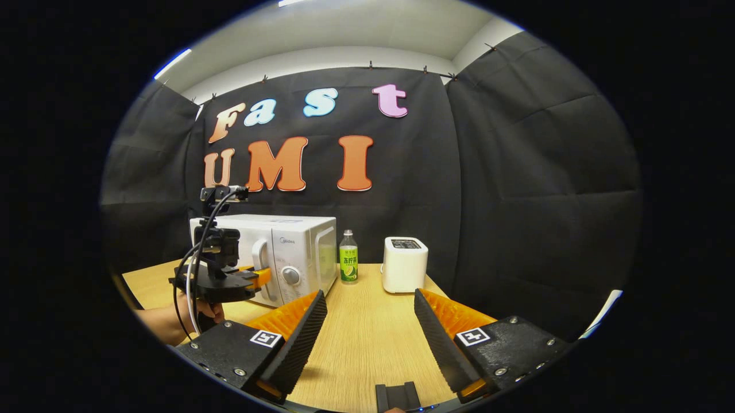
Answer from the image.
How far does the camera sit from point <399, 318>? Answer in a sentence.
From where the picture was taken, point <399, 318> is about 38.1cm away.
does the camera sit more than 48cm from point <262, 274>
Answer yes or no.
no
How far does point <258, 313> lie from the point of view of this shot? Answer in a sentence.
Point <258, 313> is at a depth of 34.2cm.
When you look at this picture and think about how far things are from the camera, which would you say is nearer, point <400, 217> or point <369, 296>? Answer in a sentence.
Of point <369, 296> and point <400, 217>, the one nearer the lens is point <369, 296>.
